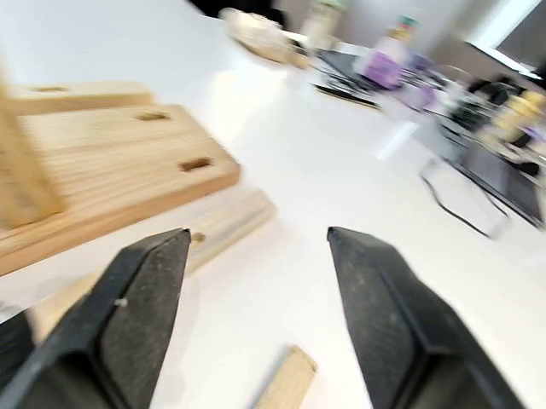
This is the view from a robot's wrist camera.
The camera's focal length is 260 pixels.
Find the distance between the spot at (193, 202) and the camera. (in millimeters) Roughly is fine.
249
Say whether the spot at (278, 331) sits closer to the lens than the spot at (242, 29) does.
Yep
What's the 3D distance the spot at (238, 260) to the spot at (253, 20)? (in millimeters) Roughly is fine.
665
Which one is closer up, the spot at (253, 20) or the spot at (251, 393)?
spot at (251, 393)
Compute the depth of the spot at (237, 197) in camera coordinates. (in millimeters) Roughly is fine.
278
